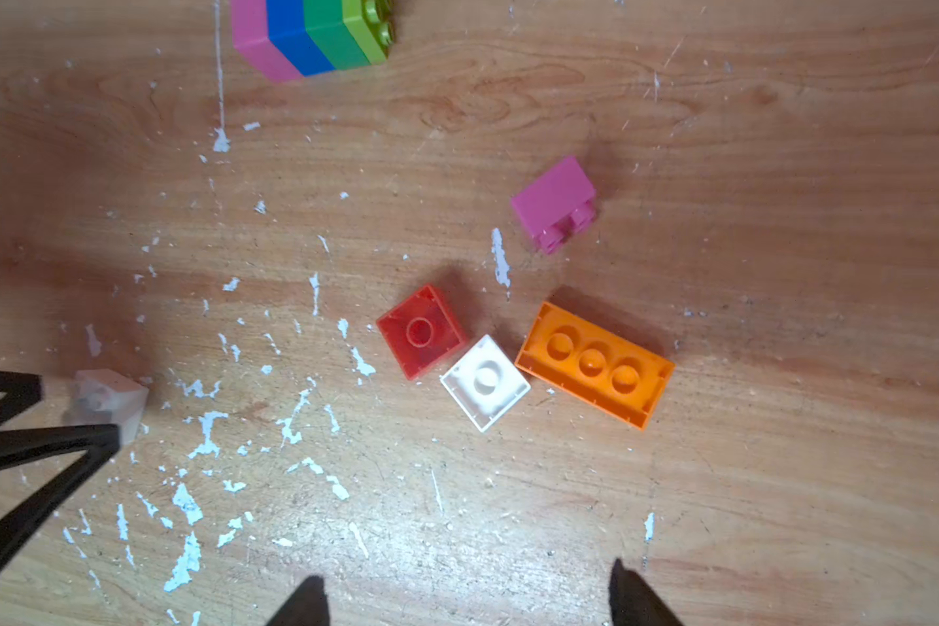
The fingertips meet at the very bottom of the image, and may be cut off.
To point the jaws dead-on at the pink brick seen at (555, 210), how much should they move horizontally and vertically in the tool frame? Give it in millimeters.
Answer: 34 to the right; 53 up
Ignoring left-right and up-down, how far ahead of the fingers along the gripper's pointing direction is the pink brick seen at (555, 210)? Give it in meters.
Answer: 0.128
